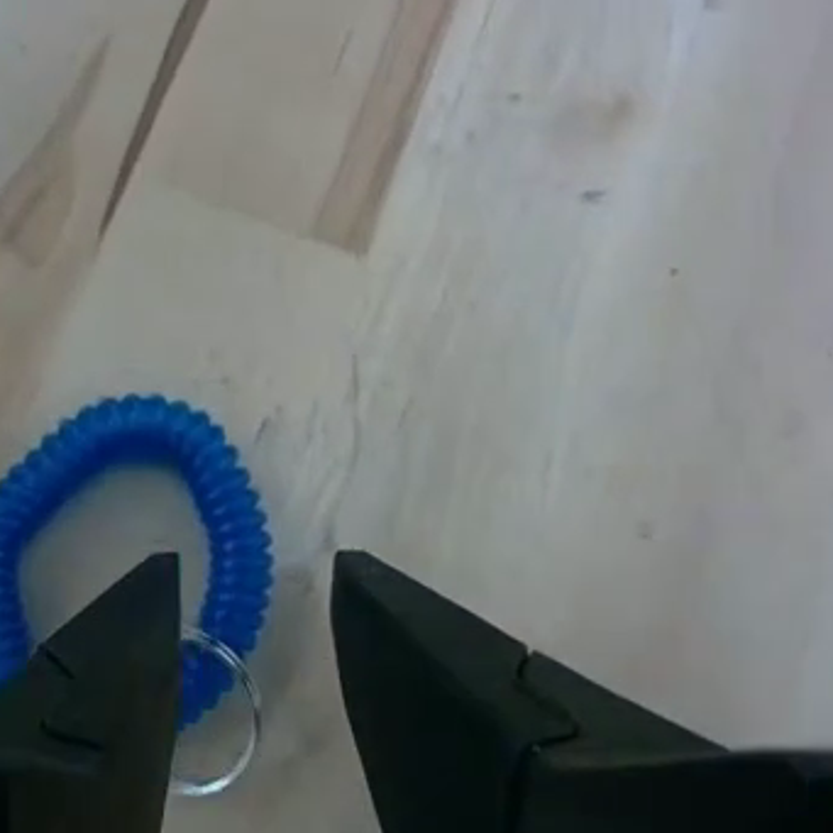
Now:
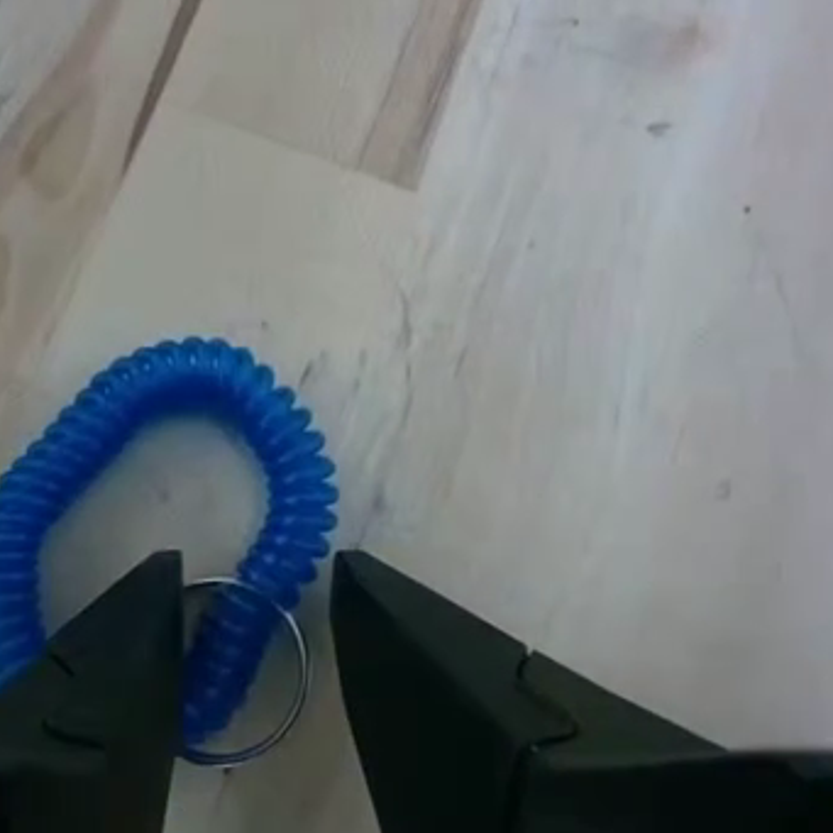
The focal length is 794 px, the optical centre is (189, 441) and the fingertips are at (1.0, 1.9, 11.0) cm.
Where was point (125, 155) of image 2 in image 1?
[100, 226]
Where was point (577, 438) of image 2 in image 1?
[512, 482]
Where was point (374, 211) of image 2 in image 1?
[327, 275]
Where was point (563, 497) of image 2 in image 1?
[497, 537]
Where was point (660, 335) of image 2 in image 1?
[591, 388]
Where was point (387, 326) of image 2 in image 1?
[338, 382]
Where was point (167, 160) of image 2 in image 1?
[139, 230]
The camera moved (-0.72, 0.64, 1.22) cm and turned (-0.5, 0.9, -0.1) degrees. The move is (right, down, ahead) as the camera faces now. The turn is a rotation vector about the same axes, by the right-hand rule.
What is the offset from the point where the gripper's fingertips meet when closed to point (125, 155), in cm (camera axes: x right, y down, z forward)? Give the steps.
Match in image 1: (100, 226)
Lens distortion: small
Without the rotation = (100, 226) rotated by (0.5, -0.9, 0.1) degrees = (88, 218)
Parallax in y = 218 − 155 = 63 px
Pixels from centre = 218 − 441 = -223 px
Depth = (focal length × move down − pixels from centre × move ahead) / parallax = (794 × 0.64 − (-223) × 1.22) / 63 = (508.16 − (-272.06)) / 63 = 780.22 / 63 = 12.4 cm
Right of the camera = (x − centre x) × depth / focal length = (125 − 189) × 12.4 / 794 = -1.0 cm
Down from the camera = (y − centre y) × depth / focal length = (155 − 441) × 12.4 / 794 = -4.5 cm
From the fingertips = (right, down, depth) − fingertips = (-1.0, -4.5, 12.4) − (1.0, 1.9, 11.0) = (-2.0, -6.4, 1.4) cm
Between the fingers? no
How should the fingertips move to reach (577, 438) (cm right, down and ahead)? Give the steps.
Match in image 1: (512, 482)
Lens distortion: small
Without the rotation = (512, 482) rotated by (0.5, -0.9, 0.1) degrees = (497, 475)
Parallax in x = 497 − 577 = -80 px
Pixels from centre = 497 − 189 = 308 px
Depth = (focal length × move right − pixels from centre × move ahead) / parallax = (794 × (-0.72) − 308 × 1.22) / (-80) = (-571.68 − 375.76) / (-80) = -947.44 / (-80) = 11.8 cm
Right of the camera = (x − centre x) × depth / focal length = (577 − 189) × 11.8 / 794 = 5.8 cm
Down from the camera = (y − centre y) × depth / focal length = (438 − 441) × 11.8 / 794 = 0.0 cm
From the fingertips = (right, down, depth) − fingertips = (5.8, 0.0, 11.8) − (1.0, 1.9, 11.0) = (4.8, -1.9, 0.8) cm
Between the fingers? maybe
